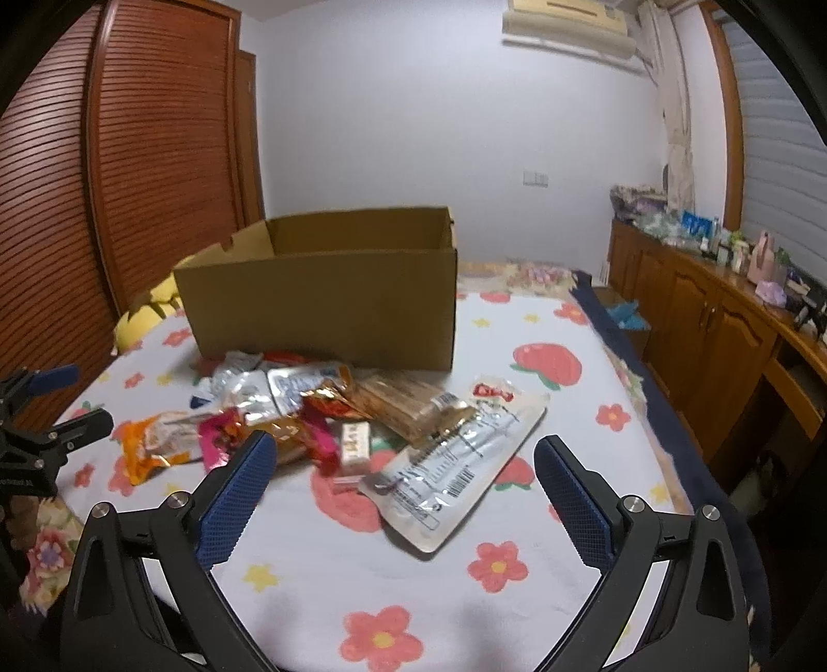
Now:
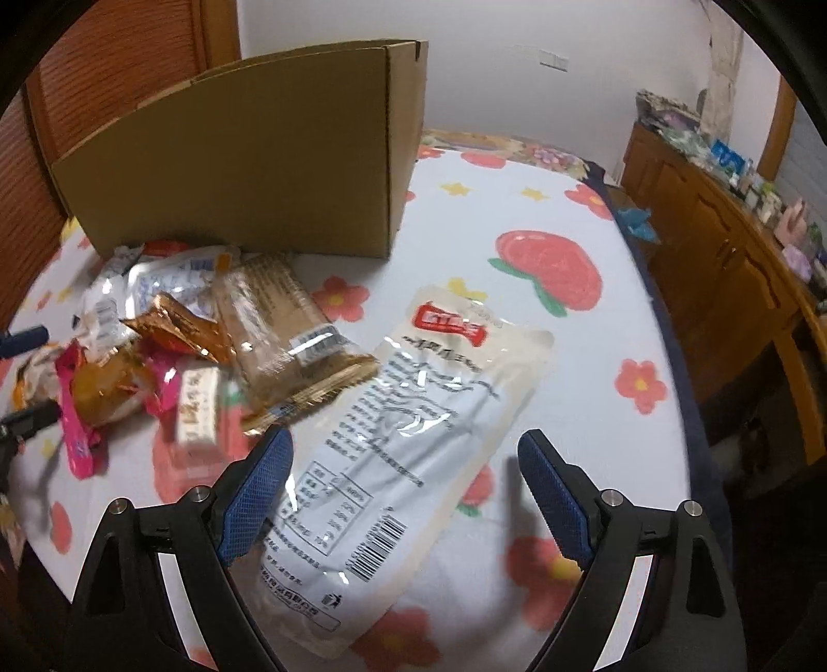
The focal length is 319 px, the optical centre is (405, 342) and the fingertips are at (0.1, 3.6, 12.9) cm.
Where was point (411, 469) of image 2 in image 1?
[477, 449]
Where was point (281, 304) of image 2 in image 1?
[414, 387]
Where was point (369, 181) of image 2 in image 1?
[445, 326]
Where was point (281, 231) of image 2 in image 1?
[385, 354]
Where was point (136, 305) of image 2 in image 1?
[281, 393]
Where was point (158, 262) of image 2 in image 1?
[294, 369]
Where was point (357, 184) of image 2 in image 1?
[438, 328]
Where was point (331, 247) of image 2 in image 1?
[417, 364]
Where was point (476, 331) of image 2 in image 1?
[507, 395]
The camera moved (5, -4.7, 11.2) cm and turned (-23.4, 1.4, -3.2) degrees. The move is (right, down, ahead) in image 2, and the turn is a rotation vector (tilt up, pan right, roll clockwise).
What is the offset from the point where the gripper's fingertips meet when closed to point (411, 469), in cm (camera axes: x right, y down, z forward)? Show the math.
Same point in image 1: (477, 449)
Lens distortion: too large to triangulate
Estimated depth: about 11.5 cm
Right of the camera: about 0.2 cm
Down from the camera: about 4.9 cm
From the fingertips = (right, down, depth) - fingertips = (0.2, 4.9, 11.5) - (0.1, 3.6, 12.9) = (0.1, 1.3, -1.4) cm
Between the fingers? yes
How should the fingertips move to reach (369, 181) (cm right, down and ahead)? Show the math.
Same point in image 1: (445, 326)
Lens distortion: small
Corrected for the turn = (445, 326) rotated by (23.4, -1.4, 3.2) degrees = (446, 187)
Shift in x = 446 - 369 = 77 px
Pixels from centre = 446 - 405 = 41 px
Depth = (focal length * move right - pixels from centre * move ahead) / shift = (319 * 5 - 41 * 11.2) / 77 = (1595 - 459.2) / 77 = 1135.8 / 77 = 14.8 cm
Right of the camera: about -1.8 cm
Down from the camera: about -8.3 cm
From the fingertips = (right, down, depth) - fingertips = (-1.8, -8.3, 14.8) - (0.1, 3.6, 12.9) = (-1.9, -11.9, 1.9) cm
Between the fingers? no
